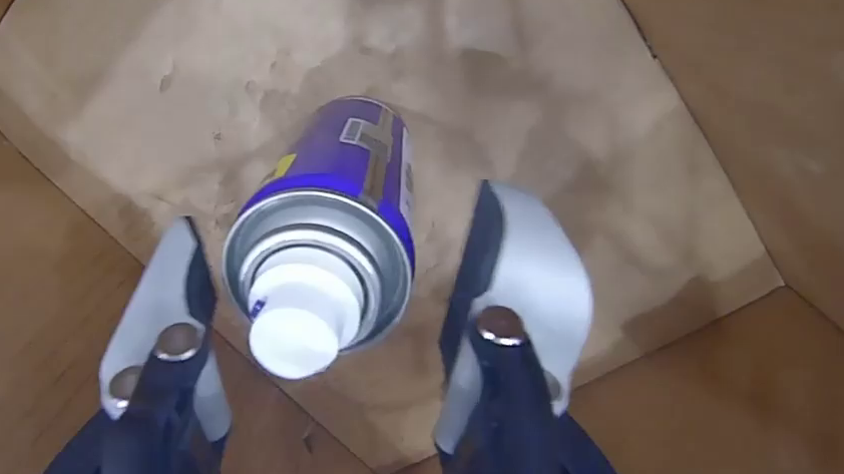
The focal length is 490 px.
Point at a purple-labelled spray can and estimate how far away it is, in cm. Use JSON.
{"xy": [319, 252], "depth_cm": 9.9}
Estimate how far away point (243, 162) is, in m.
0.209
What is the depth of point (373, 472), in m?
0.275
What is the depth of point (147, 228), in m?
0.226
